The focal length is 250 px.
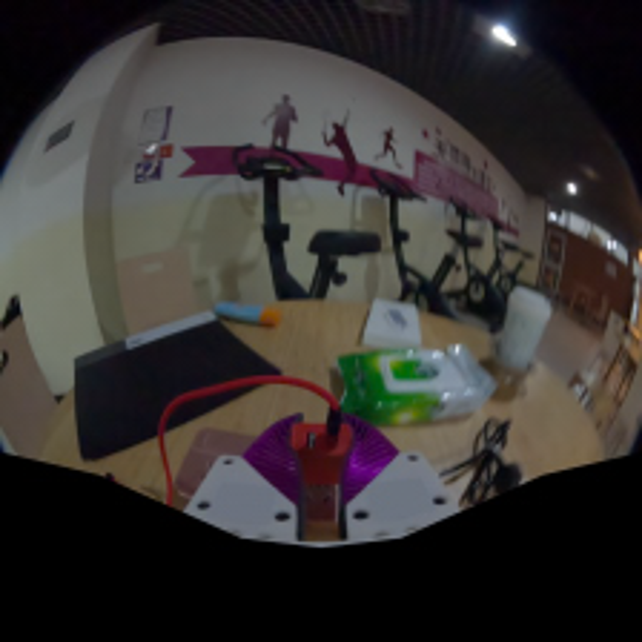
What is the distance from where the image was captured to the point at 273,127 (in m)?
1.442

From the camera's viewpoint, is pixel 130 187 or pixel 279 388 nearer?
pixel 279 388

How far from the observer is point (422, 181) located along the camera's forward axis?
2368 millimetres

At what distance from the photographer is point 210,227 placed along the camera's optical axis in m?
1.550

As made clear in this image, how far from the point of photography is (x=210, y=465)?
171 mm

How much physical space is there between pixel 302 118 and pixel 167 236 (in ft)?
4.495

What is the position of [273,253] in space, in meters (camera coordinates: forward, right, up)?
(1.389, -0.273, 0.382)

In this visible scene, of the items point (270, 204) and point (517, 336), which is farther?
point (270, 204)

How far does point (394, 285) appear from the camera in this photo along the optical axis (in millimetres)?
2685

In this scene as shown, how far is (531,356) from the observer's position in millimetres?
312

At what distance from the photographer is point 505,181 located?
3.565 metres

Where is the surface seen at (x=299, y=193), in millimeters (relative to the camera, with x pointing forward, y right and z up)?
(1775, -170, 986)

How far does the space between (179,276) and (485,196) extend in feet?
15.006

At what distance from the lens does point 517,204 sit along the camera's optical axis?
13.800 ft

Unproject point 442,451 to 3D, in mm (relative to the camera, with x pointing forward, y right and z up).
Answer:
(230, 138, -149)

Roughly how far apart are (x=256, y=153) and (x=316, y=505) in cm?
195.2

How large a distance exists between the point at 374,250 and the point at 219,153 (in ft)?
4.439

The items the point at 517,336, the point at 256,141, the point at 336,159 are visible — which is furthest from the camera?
the point at 336,159

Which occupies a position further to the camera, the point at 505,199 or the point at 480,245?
the point at 505,199

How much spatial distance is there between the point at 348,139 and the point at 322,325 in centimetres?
203.5

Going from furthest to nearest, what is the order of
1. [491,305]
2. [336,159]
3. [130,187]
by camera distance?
[491,305] → [336,159] → [130,187]

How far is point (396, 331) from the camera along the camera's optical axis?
1.458 feet

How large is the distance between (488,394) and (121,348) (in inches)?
22.81
